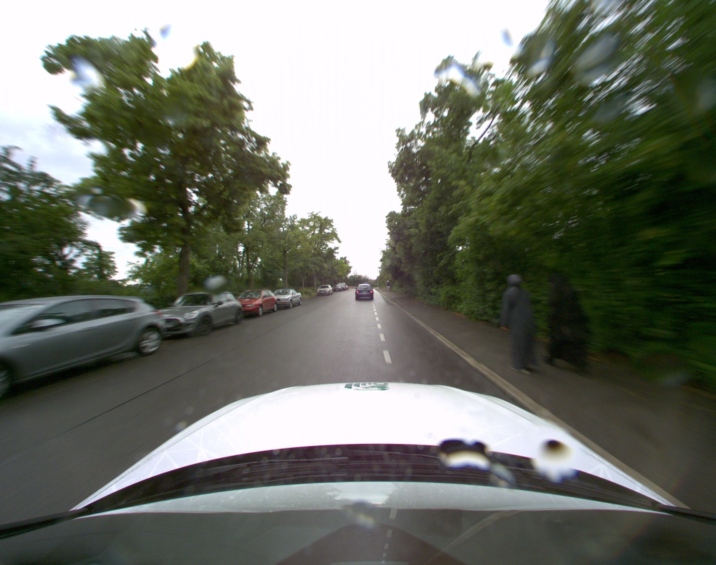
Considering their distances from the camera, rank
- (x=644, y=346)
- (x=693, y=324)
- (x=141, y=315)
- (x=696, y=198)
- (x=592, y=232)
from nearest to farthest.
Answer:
(x=696, y=198) < (x=693, y=324) < (x=644, y=346) < (x=592, y=232) < (x=141, y=315)

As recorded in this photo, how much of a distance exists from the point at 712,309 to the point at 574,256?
7.20 ft

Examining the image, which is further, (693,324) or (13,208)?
(13,208)

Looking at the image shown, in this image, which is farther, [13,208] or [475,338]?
[13,208]

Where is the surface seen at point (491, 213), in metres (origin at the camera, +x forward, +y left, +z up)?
(5.41, -2.60, 1.35)

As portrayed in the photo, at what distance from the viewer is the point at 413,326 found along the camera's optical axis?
9269 mm

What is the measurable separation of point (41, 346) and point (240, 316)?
707 centimetres

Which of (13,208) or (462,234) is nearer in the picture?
(462,234)

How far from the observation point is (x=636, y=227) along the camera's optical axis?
3509 millimetres

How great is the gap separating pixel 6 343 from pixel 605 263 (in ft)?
31.0

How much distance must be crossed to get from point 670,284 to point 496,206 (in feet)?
9.15

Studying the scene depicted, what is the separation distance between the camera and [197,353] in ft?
20.4

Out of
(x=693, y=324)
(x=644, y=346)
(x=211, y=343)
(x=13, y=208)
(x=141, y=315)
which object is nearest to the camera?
(x=693, y=324)

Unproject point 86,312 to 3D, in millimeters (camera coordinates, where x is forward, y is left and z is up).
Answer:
(5165, 5335, -609)

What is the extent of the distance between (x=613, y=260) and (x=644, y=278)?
2.54ft

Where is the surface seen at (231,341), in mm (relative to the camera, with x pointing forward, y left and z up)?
(7486, 3680, -1670)

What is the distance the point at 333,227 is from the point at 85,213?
3018 centimetres

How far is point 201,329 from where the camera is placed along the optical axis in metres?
8.72

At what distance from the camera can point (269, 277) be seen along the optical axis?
34.7m

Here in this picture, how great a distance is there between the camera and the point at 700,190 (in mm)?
2941

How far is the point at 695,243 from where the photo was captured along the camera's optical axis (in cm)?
329

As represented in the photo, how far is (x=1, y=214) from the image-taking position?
936 cm

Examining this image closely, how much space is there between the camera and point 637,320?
409 centimetres
